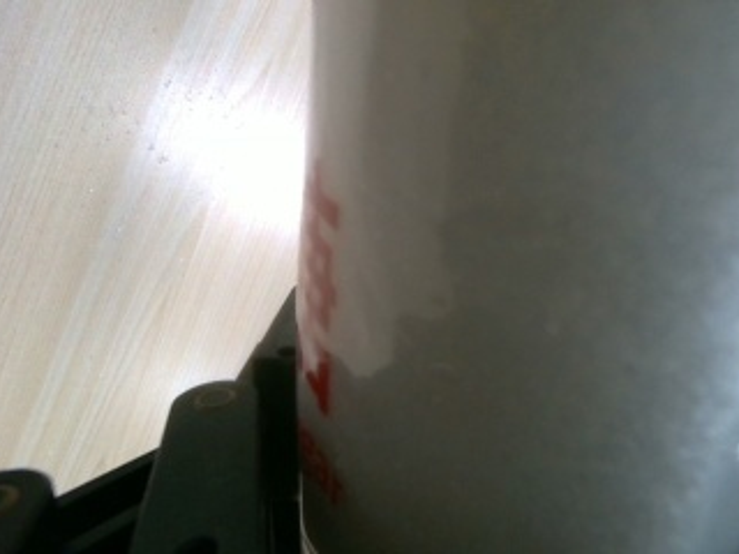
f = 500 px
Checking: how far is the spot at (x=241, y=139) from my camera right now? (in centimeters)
29.0 cm
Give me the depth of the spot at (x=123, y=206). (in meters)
0.224 m
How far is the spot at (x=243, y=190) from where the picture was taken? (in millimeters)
316 mm
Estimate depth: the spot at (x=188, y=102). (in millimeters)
237 mm
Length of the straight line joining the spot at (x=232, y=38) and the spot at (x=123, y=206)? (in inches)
3.8 in
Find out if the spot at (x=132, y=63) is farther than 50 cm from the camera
no
